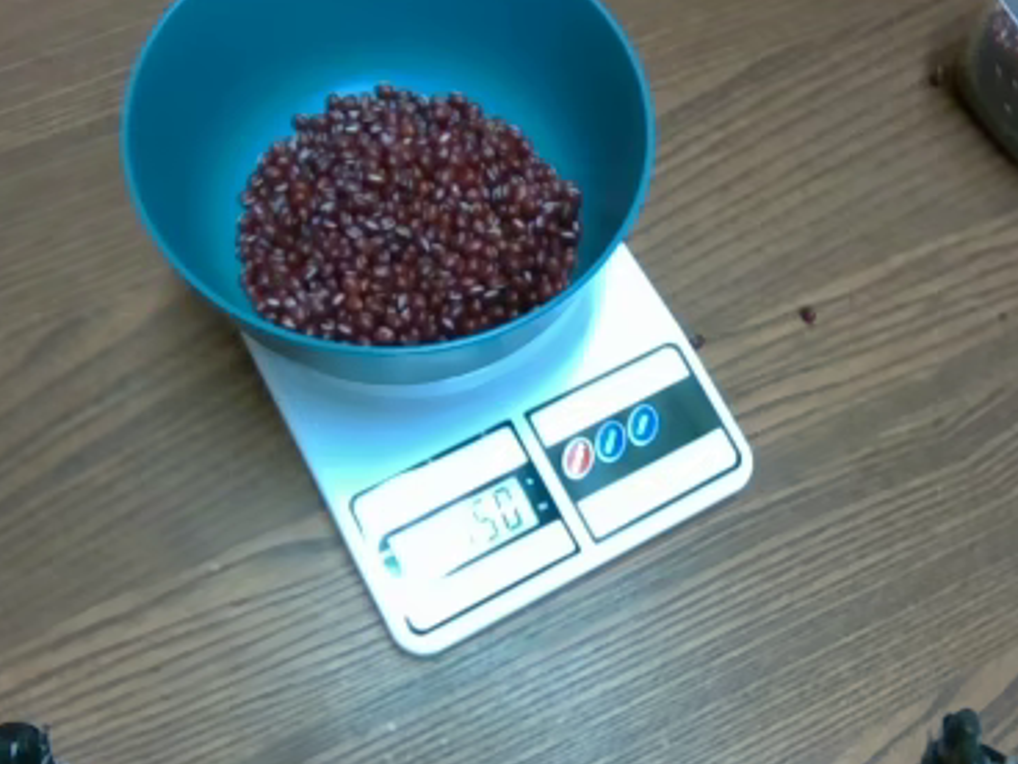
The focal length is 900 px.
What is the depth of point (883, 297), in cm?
39.0
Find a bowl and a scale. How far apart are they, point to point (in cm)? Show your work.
Bowl: at (283, 31), depth ≈ 32.6 cm
Scale: at (504, 471), depth ≈ 33.2 cm
Offset across the image ≈ 18.0 cm
Depth offset = 33.2 − 32.6 = 0.6 cm
Distance = √(offset across the image² + depth offset²) = √(18.0² + 0.6²) = 18.0 cm
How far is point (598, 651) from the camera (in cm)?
33.2
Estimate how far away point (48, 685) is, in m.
0.317
